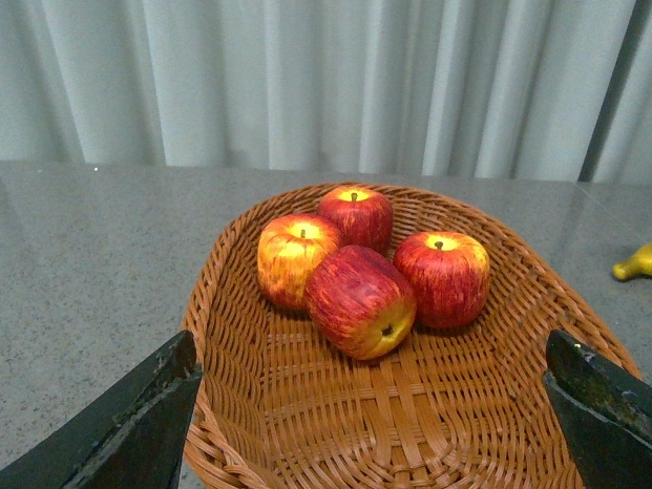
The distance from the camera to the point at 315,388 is 0.265 m.
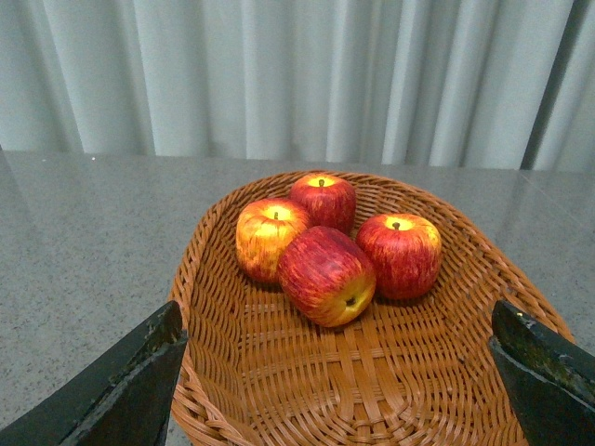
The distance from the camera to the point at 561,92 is 0.583 m.
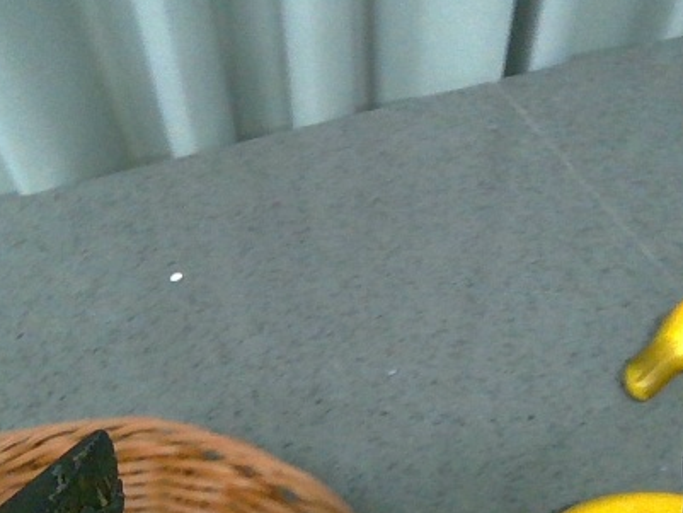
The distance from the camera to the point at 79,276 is 0.371 m.
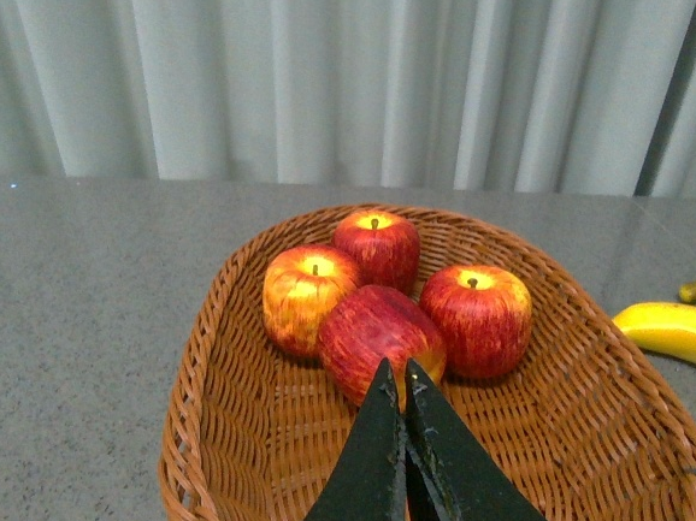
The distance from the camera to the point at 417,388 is 0.085 m.
